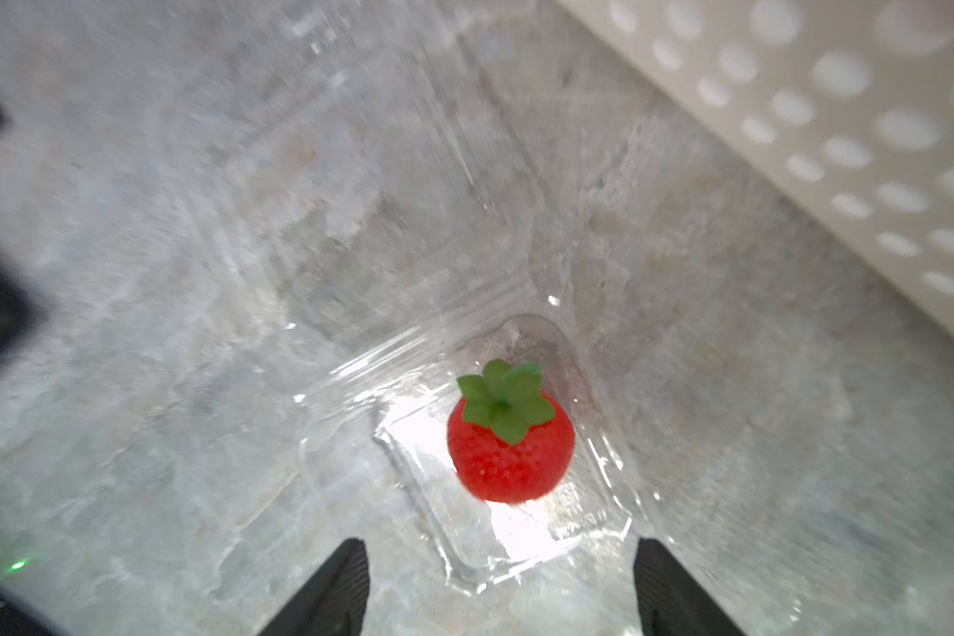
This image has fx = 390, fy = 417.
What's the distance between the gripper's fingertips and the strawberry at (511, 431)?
3.2 centimetres.

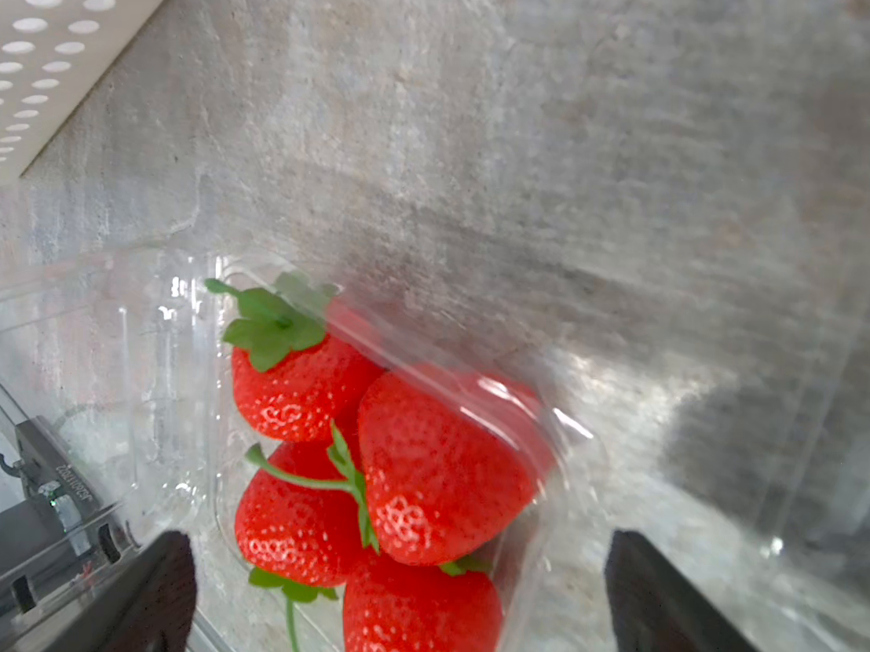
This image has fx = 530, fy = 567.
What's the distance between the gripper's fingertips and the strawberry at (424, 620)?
3.6 centimetres.

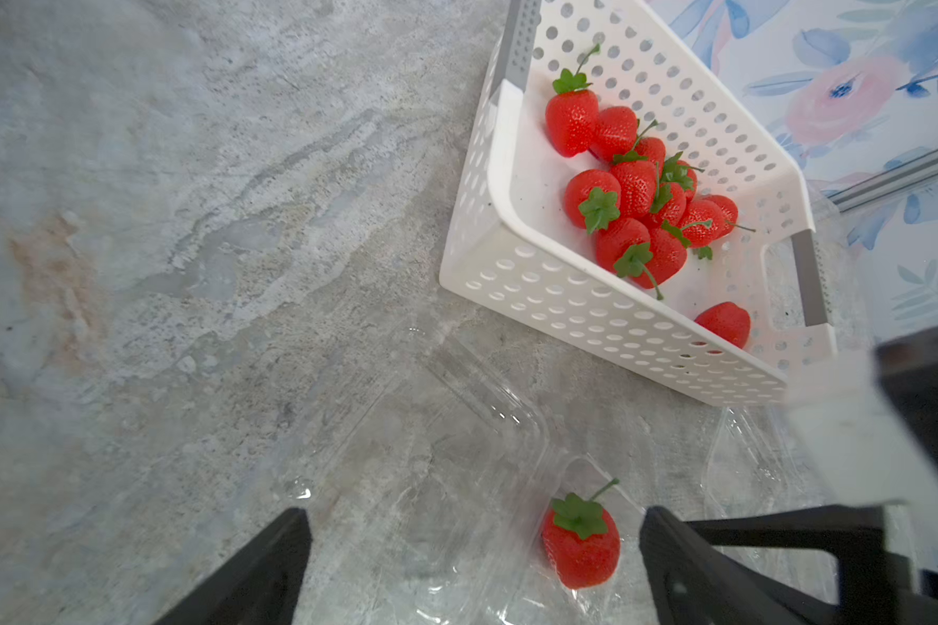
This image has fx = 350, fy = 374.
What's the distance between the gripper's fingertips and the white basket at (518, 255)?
9.3 centimetres.

